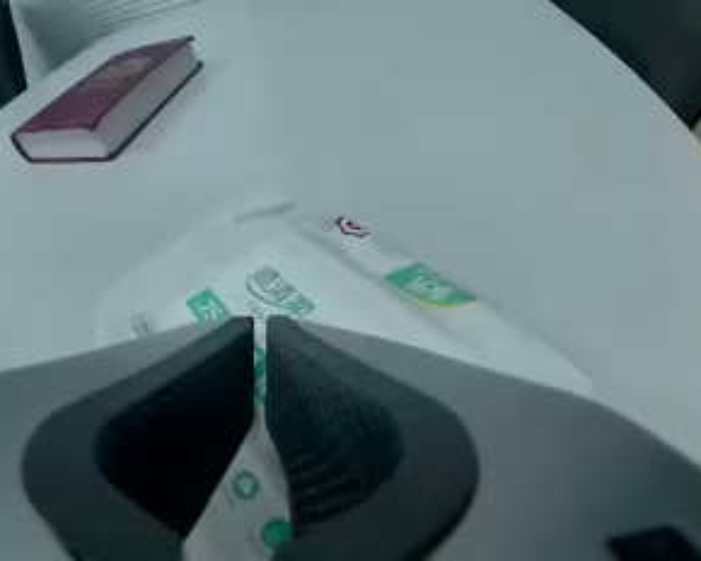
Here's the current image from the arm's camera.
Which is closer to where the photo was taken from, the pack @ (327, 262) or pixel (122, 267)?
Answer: pack @ (327, 262)
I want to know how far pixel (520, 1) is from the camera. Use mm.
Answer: 368
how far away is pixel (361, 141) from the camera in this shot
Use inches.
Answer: 9.8
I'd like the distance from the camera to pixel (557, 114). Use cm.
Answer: 23.4
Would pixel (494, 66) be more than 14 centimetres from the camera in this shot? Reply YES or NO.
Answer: YES
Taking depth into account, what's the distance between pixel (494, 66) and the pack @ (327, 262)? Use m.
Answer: 0.253
